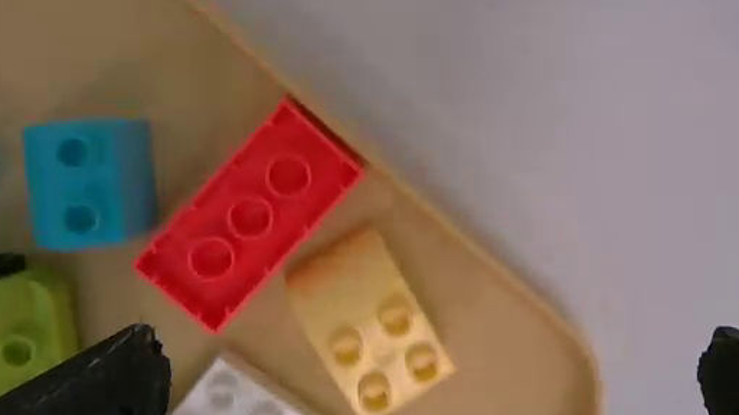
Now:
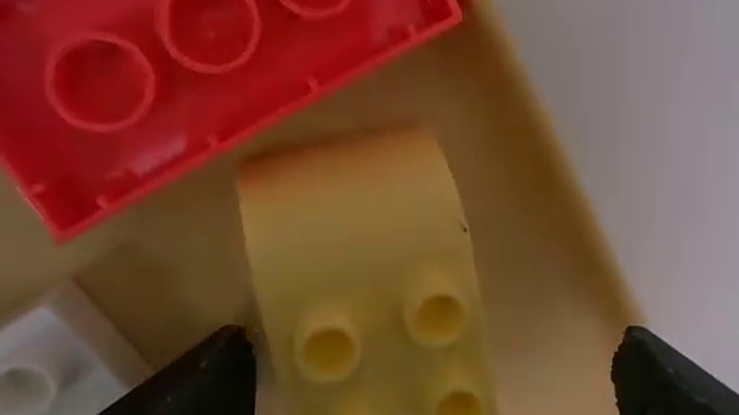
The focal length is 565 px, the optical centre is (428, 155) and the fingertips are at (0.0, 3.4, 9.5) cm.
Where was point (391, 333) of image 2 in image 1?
[380, 338]
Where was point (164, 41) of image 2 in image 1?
[232, 231]
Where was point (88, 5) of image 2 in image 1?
[197, 226]
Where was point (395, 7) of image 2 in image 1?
[331, 179]
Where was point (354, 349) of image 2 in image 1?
[363, 349]
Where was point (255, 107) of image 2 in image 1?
[282, 247]
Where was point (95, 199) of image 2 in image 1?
[224, 311]
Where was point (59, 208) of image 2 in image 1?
[210, 320]
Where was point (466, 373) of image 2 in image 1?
[427, 350]
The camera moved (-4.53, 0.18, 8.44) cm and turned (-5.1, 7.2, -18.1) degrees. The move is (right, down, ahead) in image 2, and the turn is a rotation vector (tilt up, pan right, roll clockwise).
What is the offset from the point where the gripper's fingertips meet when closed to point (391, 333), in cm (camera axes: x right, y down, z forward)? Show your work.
In image 1: (380, 338)
Lens distortion: small
With the camera's turn undone = (380, 338) rotated by (5.1, -7.2, 18.1) degrees = (263, 253)
Shift in x = 263 − 391 = -128 px
Pixels from centre = 263 − 428 = -165 px
Depth = (focal length × move right − pixels from centre × move ahead) ÷ shift = (565 × (-4.53) − (-165) × 8.44) ÷ (-128) = (-2559.45 − (-1392.6)) ÷ (-128) = -1166.85 ÷ (-128) = 9.1 cm
Right of the camera = (x − centre x) × depth ÷ focal length = (391 − 428) × 9.1 ÷ 565 = -0.6 cm
Down from the camera = (y − centre y) × depth ÷ focal length = (333 − 155) × 9.1 ÷ 565 = 2.9 cm
Offset = (right, down, depth) − fingertips = (-0.6, 2.9, 9.1) − (0.0, 3.4, 9.5) = (-0.6, -0.5, -0.4) cm
Between the fingers? yes
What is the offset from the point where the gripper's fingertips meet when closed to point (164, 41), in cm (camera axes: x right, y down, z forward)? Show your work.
In image 1: (232, 231)
Lens distortion: small
With the camera's turn undone = (232, 231) rotated by (5.1, -7.2, 18.1) degrees = (143, 104)
Shift in y = 104 − 41 = 63 px
Pixels from centre = 104 − 155 = -51 px
Depth = (focal length × move down − pixels from centre × move ahead) ÷ shift = (565 × 0.18 − (-51) × 8.44) ÷ 63 = (101.7 − (-430.44)) ÷ 63 = 532.14 ÷ 63 = 8.4 cm
Right of the camera = (x − centre x) × depth ÷ focal length = (164 − 428) × 8.4 ÷ 565 = -3.9 cm
Down from the camera = (y − centre y) × depth ÷ focal length = (41 − 155) × 8.4 ÷ 565 = -1.7 cm
Offset = (right, down, depth) − fingertips = (-3.9, -1.7, 8.4) − (0.0, 3.4, 9.5) = (-3.9, -5.1, -1.1) cm
Between the fingers? no
